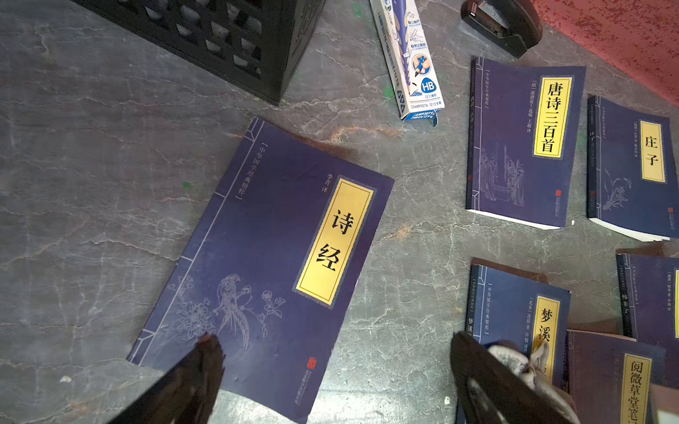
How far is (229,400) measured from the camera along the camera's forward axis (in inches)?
7.13

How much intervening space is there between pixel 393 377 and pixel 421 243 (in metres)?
0.122

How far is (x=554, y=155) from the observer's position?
293 millimetres

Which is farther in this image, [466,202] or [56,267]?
[466,202]

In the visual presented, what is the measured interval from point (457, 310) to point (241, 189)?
0.798 ft

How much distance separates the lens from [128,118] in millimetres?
182

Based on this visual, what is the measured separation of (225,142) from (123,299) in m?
0.130

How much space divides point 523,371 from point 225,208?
1.112 ft

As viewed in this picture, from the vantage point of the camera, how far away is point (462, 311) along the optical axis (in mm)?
257

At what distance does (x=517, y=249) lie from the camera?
0.955 feet

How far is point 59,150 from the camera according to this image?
16.7 centimetres

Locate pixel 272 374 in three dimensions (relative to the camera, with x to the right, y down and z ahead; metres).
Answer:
(-0.047, 0.113, 0.175)

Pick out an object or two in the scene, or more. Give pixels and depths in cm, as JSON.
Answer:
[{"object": "black stapler", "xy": [503, 22], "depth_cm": 30.7}]

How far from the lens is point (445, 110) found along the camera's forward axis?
0.923 feet

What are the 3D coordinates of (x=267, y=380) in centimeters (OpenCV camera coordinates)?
(-5.0, 11.6, 17.4)

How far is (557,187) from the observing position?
0.291 metres

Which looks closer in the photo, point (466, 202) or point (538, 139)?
point (466, 202)

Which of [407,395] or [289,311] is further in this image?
[407,395]
